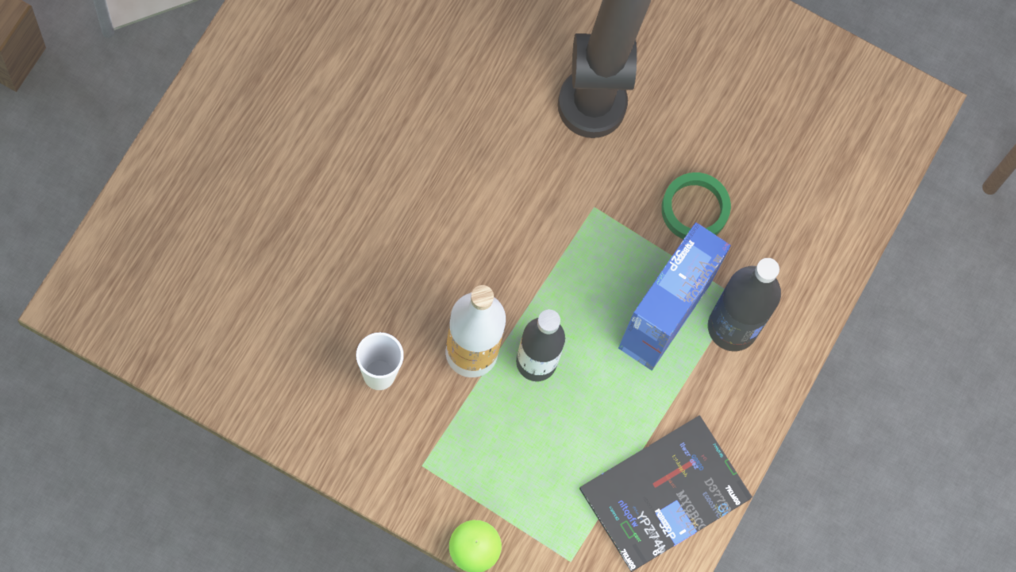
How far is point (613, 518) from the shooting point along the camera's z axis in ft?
10.812

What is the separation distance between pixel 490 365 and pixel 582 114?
0.410 m

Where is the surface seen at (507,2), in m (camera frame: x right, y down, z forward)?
(-0.001, -0.430, 3.520)

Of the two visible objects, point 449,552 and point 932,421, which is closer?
point 449,552

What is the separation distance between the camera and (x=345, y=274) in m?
3.386

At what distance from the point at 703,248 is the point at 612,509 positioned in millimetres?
399

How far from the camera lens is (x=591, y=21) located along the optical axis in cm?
352.0

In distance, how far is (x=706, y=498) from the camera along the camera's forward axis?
331.2 cm

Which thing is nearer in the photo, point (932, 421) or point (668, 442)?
point (668, 442)

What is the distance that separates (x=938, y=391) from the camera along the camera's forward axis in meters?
4.118

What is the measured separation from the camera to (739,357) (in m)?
3.389

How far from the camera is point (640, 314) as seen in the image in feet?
10.455

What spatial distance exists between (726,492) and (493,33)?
0.779 metres

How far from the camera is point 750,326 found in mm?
3251

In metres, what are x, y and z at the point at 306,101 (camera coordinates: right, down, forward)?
(-0.300, -0.275, 3.456)

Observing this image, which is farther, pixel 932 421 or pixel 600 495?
pixel 932 421

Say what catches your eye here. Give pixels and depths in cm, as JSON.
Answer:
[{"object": "bottle", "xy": [475, 333], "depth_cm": 315.6}]

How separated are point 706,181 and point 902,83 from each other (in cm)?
35.4
